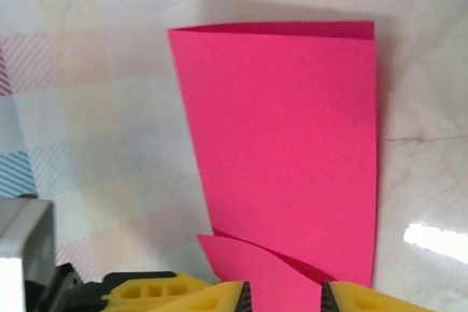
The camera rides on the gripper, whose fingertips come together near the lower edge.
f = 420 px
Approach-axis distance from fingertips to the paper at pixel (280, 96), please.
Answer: 7.6 centimetres
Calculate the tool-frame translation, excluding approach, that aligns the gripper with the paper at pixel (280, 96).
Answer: left: 0.1 centimetres, up: 2.1 centimetres
